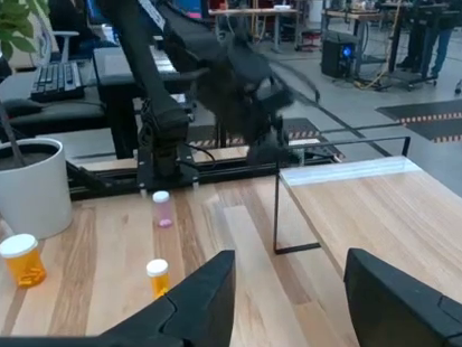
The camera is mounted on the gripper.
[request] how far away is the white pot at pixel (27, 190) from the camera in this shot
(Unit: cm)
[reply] 55.5 centimetres
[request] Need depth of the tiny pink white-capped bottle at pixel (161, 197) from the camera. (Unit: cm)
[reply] 61.9 centimetres
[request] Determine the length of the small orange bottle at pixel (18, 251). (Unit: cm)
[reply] 7.4 centimetres
